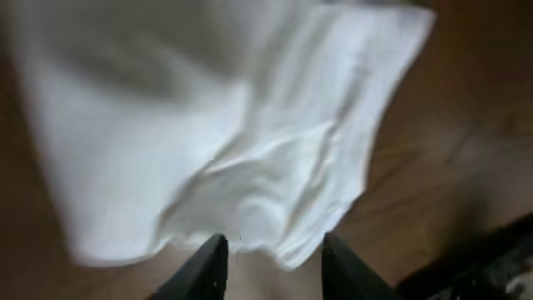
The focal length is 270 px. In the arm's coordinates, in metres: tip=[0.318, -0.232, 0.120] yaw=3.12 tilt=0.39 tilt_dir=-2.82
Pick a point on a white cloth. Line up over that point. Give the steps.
White cloth: at (206, 101)
Spot straight below the gripper: (206, 143)
Gap right in the image ≈ 0.001 m
Gap up in the image ≈ 0.032 m
Image right, in the arm's axes = (cos(yaw), sin(yaw)) = (cos(3.12), sin(3.12)) = (-1.000, 0.022)
Image up, in the arm's axes = (-sin(yaw), cos(yaw)) = (-0.022, -1.000)
Move = gap right × image right + gap up × image up = 0.001 × (-1.000, 0.022) + 0.032 × (-0.022, -1.000) = (-0.002, -0.032) m
Target = tip + move = (0.318, -0.232) + (-0.002, -0.032) = (0.316, -0.264) m
Distance to move = √((-0.002)² + (-0.032)²) = 0.032 m
Lined up to begin with (within 0.02 m)? 0.032 ≥ 0.02, so no
